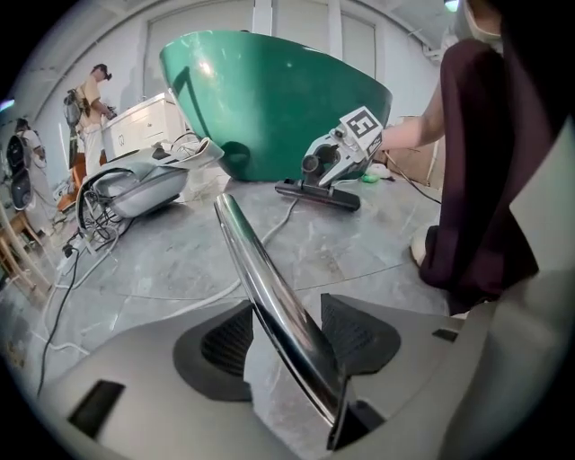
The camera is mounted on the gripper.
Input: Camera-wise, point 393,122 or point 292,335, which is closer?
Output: Point 292,335
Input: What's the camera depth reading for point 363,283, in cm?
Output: 20.4 cm
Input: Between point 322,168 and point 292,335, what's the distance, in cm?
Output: 32.7 cm
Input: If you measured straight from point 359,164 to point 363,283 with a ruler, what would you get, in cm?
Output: 25.4 cm
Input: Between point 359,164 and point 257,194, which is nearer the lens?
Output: Point 359,164
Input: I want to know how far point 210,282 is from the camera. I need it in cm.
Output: 20.1 cm
